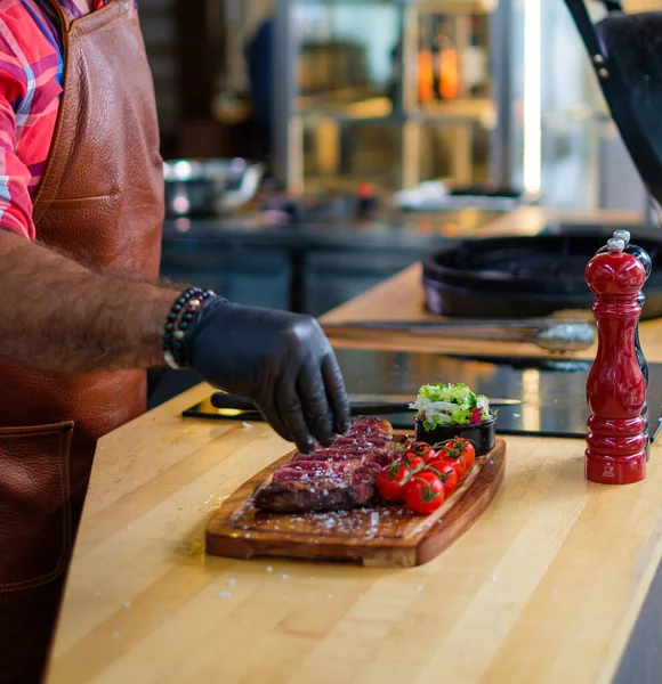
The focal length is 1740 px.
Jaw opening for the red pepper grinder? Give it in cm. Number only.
5
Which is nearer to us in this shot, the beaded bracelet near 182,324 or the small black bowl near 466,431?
beaded bracelet
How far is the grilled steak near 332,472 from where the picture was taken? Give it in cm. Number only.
156
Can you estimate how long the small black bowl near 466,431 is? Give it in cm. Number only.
8
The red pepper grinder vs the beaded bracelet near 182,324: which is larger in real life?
red pepper grinder
